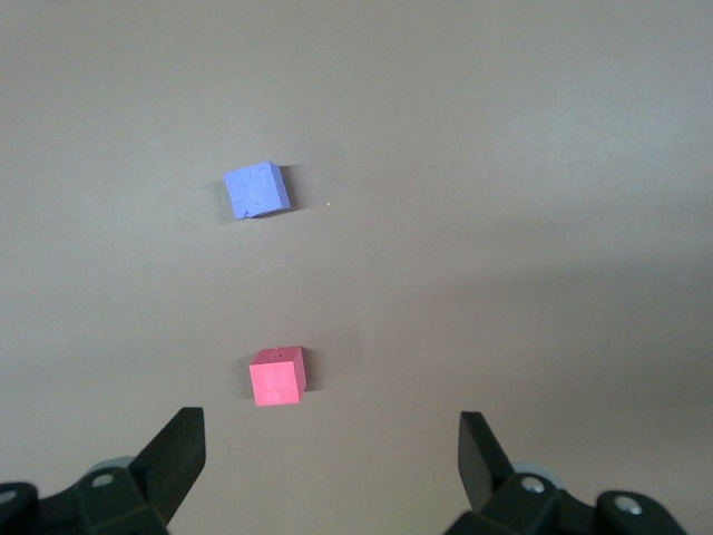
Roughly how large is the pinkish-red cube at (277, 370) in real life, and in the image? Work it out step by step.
Actual span ≈ 8.2 cm
Endpoints: (275, 347), (281, 405)
Span in the image = sqrt((281 - 275)^2 + (405 - 347)^2) = 58 px
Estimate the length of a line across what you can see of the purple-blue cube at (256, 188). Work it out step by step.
Actual span ≈ 6.1 cm
Endpoints: (250, 166), (263, 215)
Span in the image = sqrt((263 - 250)^2 + (215 - 166)^2) = 51 px
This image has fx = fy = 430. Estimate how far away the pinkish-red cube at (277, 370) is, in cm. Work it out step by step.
Depth = focal length * actual span / span in the image = 430 * 8.2 / 58 = 60.8 cm
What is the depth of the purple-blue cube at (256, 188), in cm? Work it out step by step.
Depth = focal length * actual span / span in the image = 430 * 6.1 / 51 = 51.4 cm
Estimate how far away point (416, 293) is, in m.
0.608
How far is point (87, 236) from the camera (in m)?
0.613
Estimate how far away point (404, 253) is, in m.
0.600
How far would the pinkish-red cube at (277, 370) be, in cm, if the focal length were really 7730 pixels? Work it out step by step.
Depth = focal length * actual span / span in the image = 7730 * 8.2 / 58 = 1092.9 cm
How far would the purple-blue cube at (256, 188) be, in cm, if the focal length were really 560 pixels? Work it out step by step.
Depth = focal length * actual span / span in the image = 560 * 6.1 / 51 = 67.0 cm
